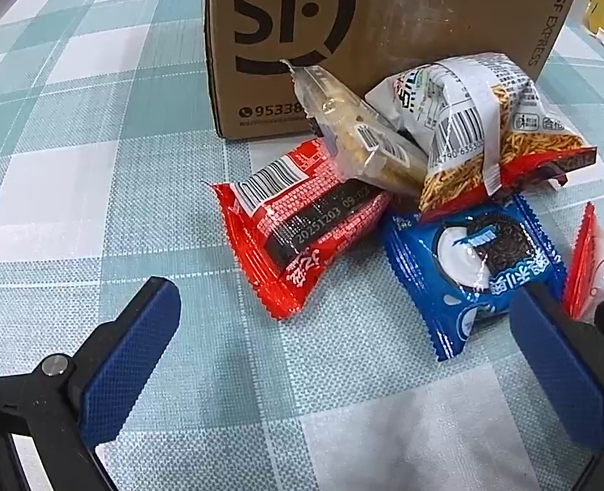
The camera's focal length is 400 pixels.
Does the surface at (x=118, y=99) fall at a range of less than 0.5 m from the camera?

Yes.

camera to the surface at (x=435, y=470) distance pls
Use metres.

Approx. 0.153 m.

